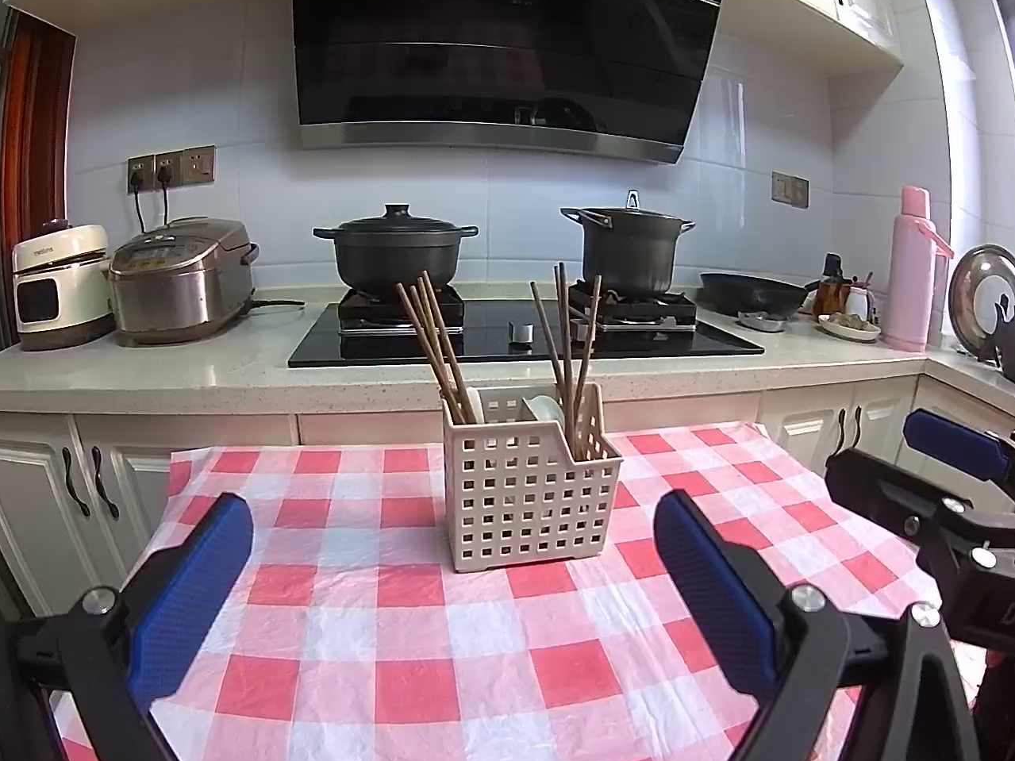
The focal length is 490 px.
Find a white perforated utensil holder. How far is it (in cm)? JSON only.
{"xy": [524, 502], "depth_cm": 38.9}
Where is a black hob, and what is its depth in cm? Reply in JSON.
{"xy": [484, 334], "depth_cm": 82.9}
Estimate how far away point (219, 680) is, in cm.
26.8
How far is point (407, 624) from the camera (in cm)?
34.4
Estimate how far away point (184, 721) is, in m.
0.225
